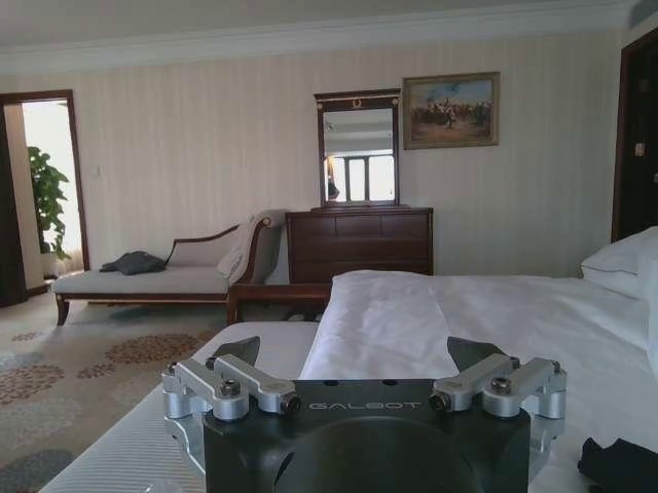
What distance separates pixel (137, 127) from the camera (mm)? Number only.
3593
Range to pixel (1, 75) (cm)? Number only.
366.6
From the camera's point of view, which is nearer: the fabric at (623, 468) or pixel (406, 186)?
fabric at (623, 468)
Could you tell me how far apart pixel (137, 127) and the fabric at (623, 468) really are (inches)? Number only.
157.6
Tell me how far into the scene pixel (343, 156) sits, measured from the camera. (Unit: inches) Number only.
134.6
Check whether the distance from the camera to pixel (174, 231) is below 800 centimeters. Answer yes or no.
Yes.
